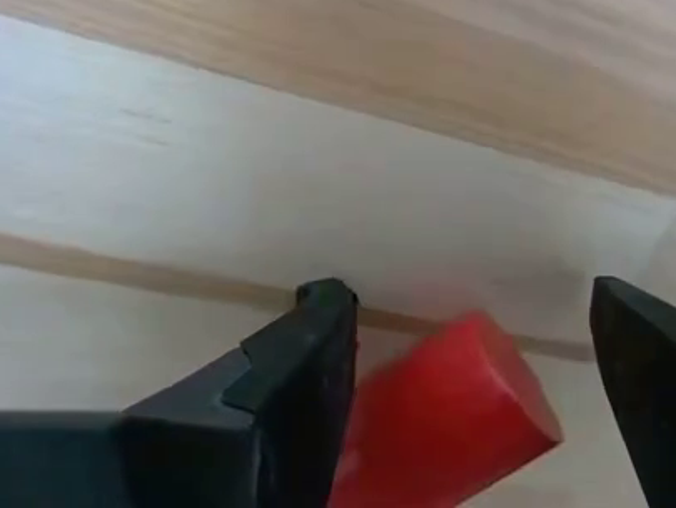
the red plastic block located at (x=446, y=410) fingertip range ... 23 millimetres
